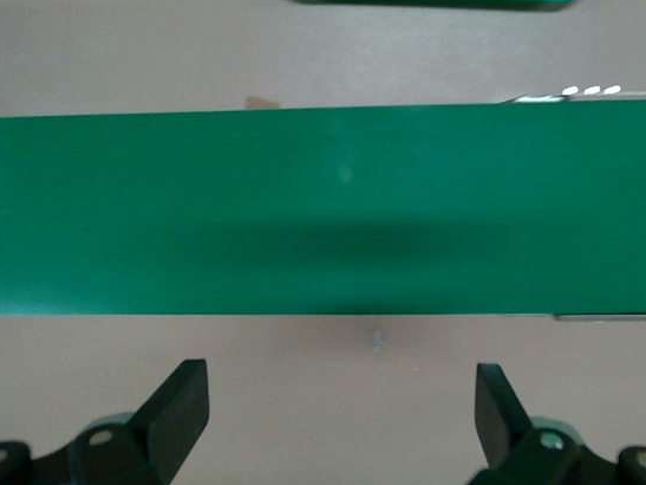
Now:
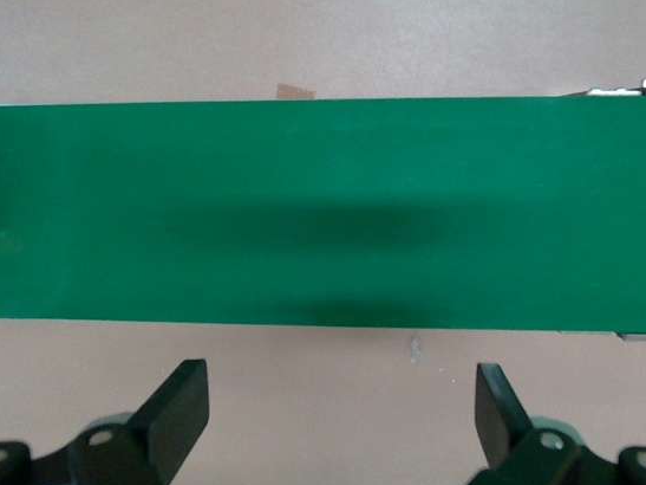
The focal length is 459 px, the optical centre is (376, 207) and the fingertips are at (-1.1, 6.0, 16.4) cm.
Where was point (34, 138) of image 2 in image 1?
[21, 147]
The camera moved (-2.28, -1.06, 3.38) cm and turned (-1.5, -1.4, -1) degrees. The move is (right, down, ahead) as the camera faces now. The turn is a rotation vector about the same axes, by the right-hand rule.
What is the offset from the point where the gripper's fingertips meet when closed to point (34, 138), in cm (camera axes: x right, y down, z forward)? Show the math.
Match in image 1: (21, 147)
Lens distortion: small
Corrected for the turn = (21, 147) rotated by (1.5, 1.4, 1) degrees = (38, 130)
Shift in y = 130 − 138 = -8 px, too small to triangulate
Estimated depth ≈ 29.4 cm
Right of the camera ≈ -22.2 cm
Down from the camera ≈ -4.5 cm
Offset = (right, down, depth) − fingertips = (-22.2, -4.5, 29.4) − (-1.1, 6.0, 16.4) = (-21.1, -10.5, 13.0) cm
Would closing now pinch that exact spot? no
